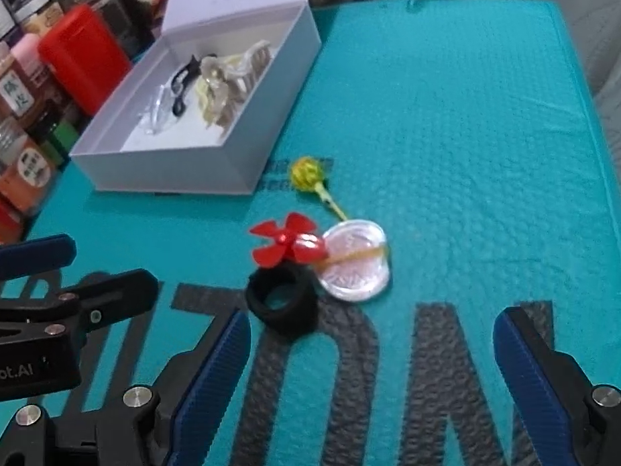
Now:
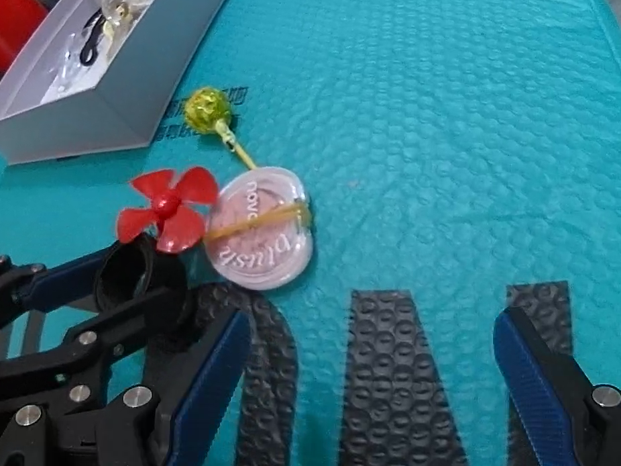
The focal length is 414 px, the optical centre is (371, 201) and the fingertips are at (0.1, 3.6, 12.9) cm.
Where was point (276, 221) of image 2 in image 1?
[366, 256]
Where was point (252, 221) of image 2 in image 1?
[349, 256]
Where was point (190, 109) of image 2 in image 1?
[297, 172]
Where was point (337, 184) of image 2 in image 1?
[406, 234]
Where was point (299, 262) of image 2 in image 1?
[382, 284]
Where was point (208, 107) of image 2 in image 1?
[311, 172]
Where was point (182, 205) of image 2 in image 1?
[295, 242]
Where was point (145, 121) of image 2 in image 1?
[251, 174]
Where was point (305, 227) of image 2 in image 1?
[386, 261]
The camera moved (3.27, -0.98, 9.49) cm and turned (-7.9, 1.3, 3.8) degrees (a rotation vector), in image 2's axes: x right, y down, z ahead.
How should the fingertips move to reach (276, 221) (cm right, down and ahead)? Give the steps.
Match in image 1: (366, 256)
Lens distortion: small
Without the rotation = (366, 256) rotated by (7.9, -1.3, -3.8) degrees = (358, 199)
Shift in x = 358 − 276 = 82 px
Pixels from centre = 358 − 371 = -13 px
Depth = (focal length × move right − pixels from centre × move ahead) / shift = (414 × 3.27 − (-13) × 9.49) / 82 = (1353.78 − (-123.37)) / 82 = 1477.15 / 82 = 18.0 cm
Right of the camera = (x − centre x) × depth / focal length = (276 − 371) × 18.0 / 414 = -4.1 cm
Down from the camera = (y − centre y) × depth / focal length = (221 − 201) × 18.0 / 414 = 0.9 cm
Offset = (right, down, depth) − fingertips = (-4.1, 0.9, 18.0) − (0.1, 3.6, 12.9) = (-4.2, -2.7, 5.1) cm
Would closing now pinch that exact spot? no
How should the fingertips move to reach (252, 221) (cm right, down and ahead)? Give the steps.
Match in image 1: (349, 256)
Lens distortion: small
Without the rotation = (349, 256) rotated by (7.9, -1.3, -3.8) degrees = (342, 200)
Shift in x = 342 − 252 = 90 px
Pixels from centre = 342 − 371 = -29 px
Depth = (focal length × move right − pixels from centre × move ahead) / shift = (414 × 3.27 − (-29) × 9.49) / 90 = (1353.78 − (-275.21)) / 90 = 1628.99 / 90 = 18.1 cm
Right of the camera = (x − centre x) × depth / focal length = (252 − 371) × 18.1 / 414 = -5.2 cm
Down from the camera = (y − centre y) × depth / focal length = (221 − 201) × 18.1 / 414 = 0.9 cm
Offset = (right, down, depth) − fingertips = (-5.2, 0.9, 18.1) − (0.1, 3.6, 12.9) = (-5.3, -2.7, 5.2) cm
Would closing now pinch that exact spot? no
